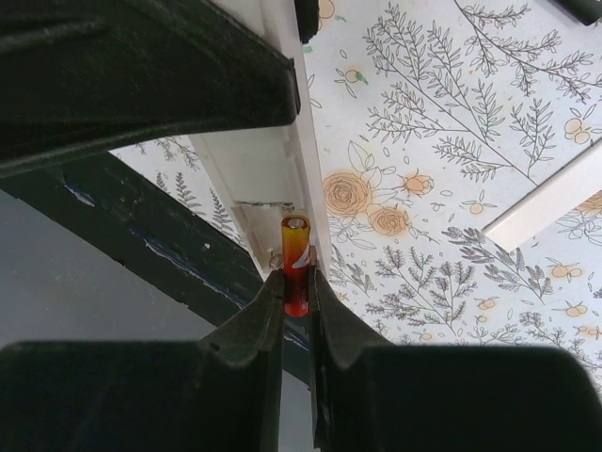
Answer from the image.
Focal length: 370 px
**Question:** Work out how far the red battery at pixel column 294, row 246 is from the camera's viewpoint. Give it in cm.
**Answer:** It's roughly 12.8 cm from the lens.

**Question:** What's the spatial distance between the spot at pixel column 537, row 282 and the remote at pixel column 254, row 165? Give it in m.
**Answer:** They're about 0.291 m apart.

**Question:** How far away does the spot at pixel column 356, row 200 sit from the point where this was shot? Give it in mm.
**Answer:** The spot at pixel column 356, row 200 sits about 289 mm away.

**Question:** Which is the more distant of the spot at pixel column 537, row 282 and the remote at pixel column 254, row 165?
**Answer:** The spot at pixel column 537, row 282 is further away.

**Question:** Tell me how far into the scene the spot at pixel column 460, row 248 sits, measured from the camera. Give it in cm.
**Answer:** The depth is 29.4 cm.

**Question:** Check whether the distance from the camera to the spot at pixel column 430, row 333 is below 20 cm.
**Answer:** Nope.

